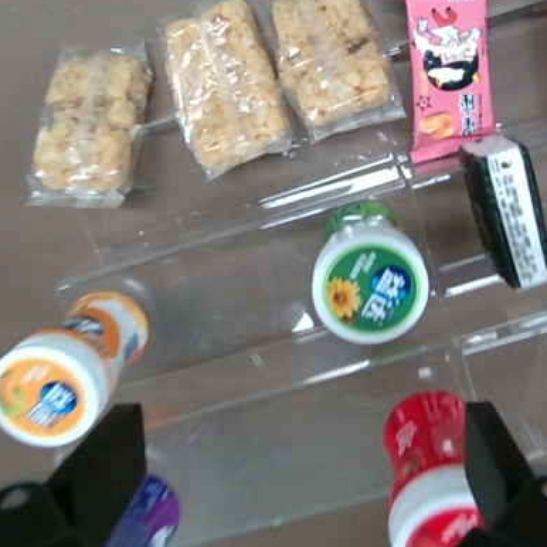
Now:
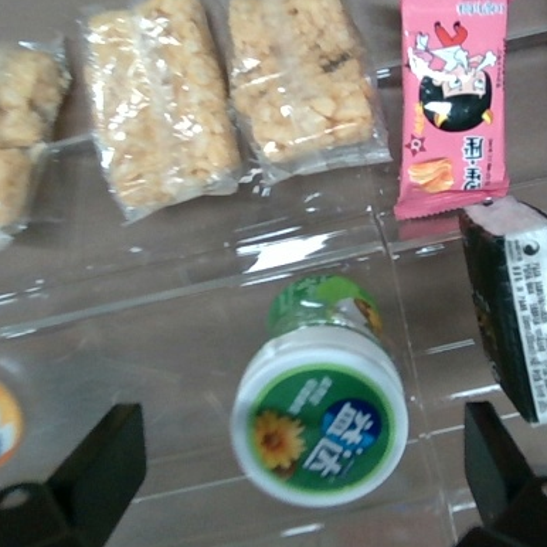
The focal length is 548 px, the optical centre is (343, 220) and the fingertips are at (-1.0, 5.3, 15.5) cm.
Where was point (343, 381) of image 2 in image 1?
[383, 254]
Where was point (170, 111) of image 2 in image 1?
[235, 92]
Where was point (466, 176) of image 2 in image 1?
[464, 124]
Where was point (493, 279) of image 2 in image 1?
[482, 189]
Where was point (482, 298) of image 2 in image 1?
[477, 205]
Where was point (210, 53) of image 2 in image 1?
[260, 45]
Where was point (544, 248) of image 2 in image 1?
[515, 163]
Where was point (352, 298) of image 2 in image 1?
[383, 215]
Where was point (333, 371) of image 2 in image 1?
[377, 248]
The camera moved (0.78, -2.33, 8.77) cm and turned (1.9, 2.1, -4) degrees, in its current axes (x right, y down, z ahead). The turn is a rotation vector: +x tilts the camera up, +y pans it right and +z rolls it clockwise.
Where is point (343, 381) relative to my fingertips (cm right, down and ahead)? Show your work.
In image 1: (383, 254)
Lens distortion: small
Corrected for the turn = (383, 254) rotated by (-1.9, -2.1, 4) degrees = (360, 274)
Parallax in y = 274 - 381 = -107 px
Pixels from centre = 274 - 220 = 54 px
Depth = (focal length · move down - pixels from centre · move ahead) / parallax = (548 · (-2.33) - 54 · 8.77) / (-107) = (-1276.84 - 473.58) / (-107) = -1750.42 / (-107) = 16.4 cm
Right of the camera = (x - centre x) · depth / focal length = (343 - 343) · 16.4 / 548 = 0.0 cm
Down from the camera = (y - centre y) · depth / focal length = (381 - 220) · 16.4 / 548 = 4.8 cm
From the fingertips = (right, down, depth) - fingertips = (0.0, 4.8, 16.4) - (-1.0, 5.3, 15.5) = (1.0, -0.5, 0.9) cm
Between the fingers? maybe
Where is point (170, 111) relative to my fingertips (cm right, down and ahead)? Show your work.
In image 1: (235, 92)
Lens distortion: small
Corrected for the turn = (235, 92) rotated by (-1.9, -2.1, 4) degrees = (223, 102)
Parallax in x = 223 - 170 = 53 px
Pixels from centre = 223 - 343 = -120 px
Depth = (focal length · move right - pixels from centre · move ahead) / parallax = (548 · 0.78 - (-120) · 8.77) / 53 = (427.44 - (-1052.4)) / 53 = 1479.84 / 53 = 27.9 cm
Right of the camera = (x - centre x) · depth / focal length = (170 - 343) · 27.9 / 548 = -8.8 cm
Down from the camera = (y - centre y) · depth / focal length = (111 - 220) · 27.9 / 548 = -5.5 cm
From the fingertips = (right, down, depth) - fingertips = (-8.8, -5.5, 27.9) - (-1.0, 5.3, 15.5) = (-7.8, -10.8, 12.4) cm
Between the fingers? no
